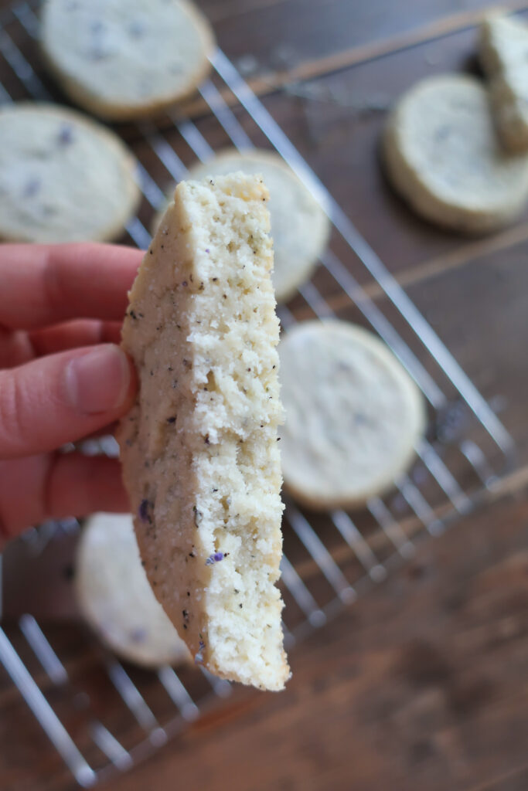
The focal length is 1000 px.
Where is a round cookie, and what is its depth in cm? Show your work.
Location: (343, 415)
Endpoints: (335, 320), (353, 504)
Span in the image = sqrt((353 - 335)^2 + (504 - 320)^2) = 185 px
True span: about 6.3 cm
Distance = focal length * true span / span in the image = 1000 * 6.3 / 185 = 34.1 cm
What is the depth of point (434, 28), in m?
0.396
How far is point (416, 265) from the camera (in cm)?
37.0
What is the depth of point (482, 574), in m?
0.350
